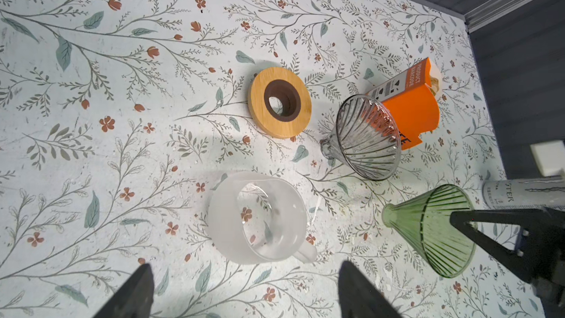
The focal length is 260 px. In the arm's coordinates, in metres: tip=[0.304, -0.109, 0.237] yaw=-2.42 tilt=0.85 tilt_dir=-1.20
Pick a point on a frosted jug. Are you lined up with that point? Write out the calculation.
Frosted jug: at (259, 218)
Where the gripper would land if lowered vertically: (170, 239)
Offset right in the picture ≈ 0.113 m
Offset up in the picture ≈ 0.021 m
Picture right, in the arm's axes = (cos(yaw), sin(yaw)) = (cos(-2.42), sin(-2.42)) = (-0.751, -0.661)
Picture up, in the arm's axes = (-sin(yaw), cos(yaw)) = (0.661, -0.751)
Move = offset right · picture right + offset up · picture up = 0.113 · (-0.751, -0.661) + 0.021 · (0.661, -0.751) = (-0.071, -0.090) m
Target = tip + move = (0.304, -0.109) + (-0.071, -0.090) = (0.233, -0.199) m
Distance to move = √((-0.071)² + (-0.090)²) = 0.115 m
Lined up (within 0.02 m)? 0.115 ≥ 0.02, so no
